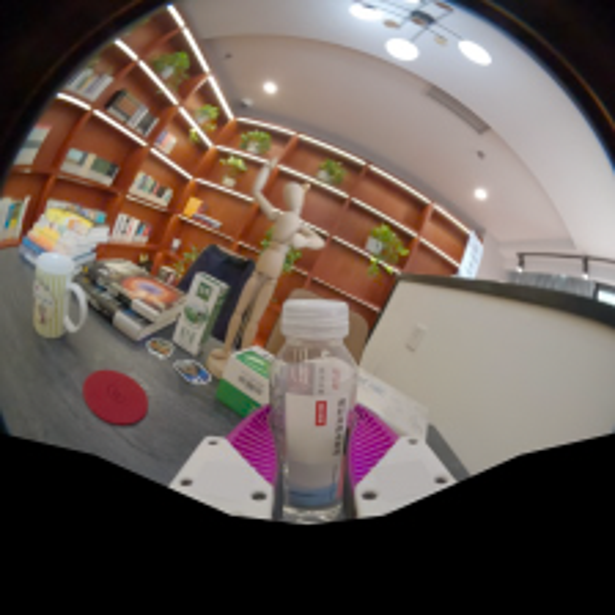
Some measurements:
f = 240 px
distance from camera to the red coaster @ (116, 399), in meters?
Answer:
0.18 meters
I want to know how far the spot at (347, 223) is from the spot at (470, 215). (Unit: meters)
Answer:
1.42 meters
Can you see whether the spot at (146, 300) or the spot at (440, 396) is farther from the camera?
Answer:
the spot at (440, 396)
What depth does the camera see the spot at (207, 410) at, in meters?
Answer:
0.27 meters
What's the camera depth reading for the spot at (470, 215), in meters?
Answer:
2.02 meters
